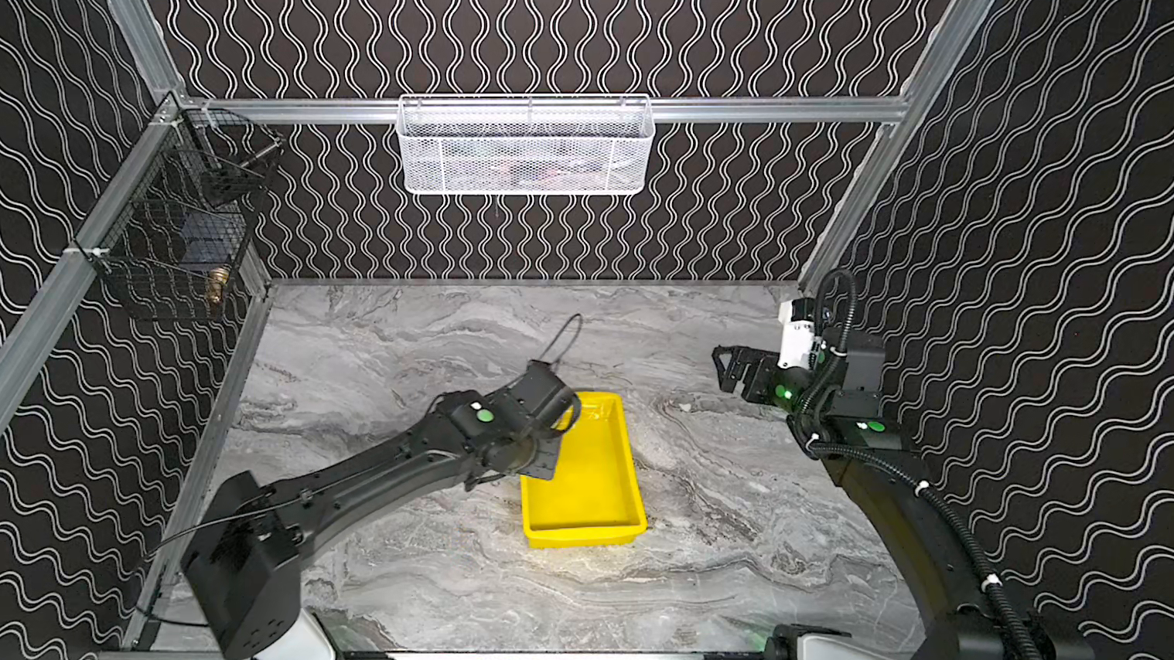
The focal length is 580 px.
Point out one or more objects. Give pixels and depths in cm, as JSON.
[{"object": "black wire basket", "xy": [177, 246], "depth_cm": 94.0}, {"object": "clear wire mesh basket", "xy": [485, 138], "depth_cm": 60.9}]
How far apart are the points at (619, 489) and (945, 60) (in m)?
0.818
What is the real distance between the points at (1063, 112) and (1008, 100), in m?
0.097
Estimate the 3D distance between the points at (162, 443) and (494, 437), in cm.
65.4
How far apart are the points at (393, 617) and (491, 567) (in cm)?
15.5
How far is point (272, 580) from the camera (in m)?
0.417
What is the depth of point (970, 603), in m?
0.429
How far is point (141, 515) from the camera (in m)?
0.877
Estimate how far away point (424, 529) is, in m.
0.898
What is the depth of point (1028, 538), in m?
0.725
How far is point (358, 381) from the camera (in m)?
1.081
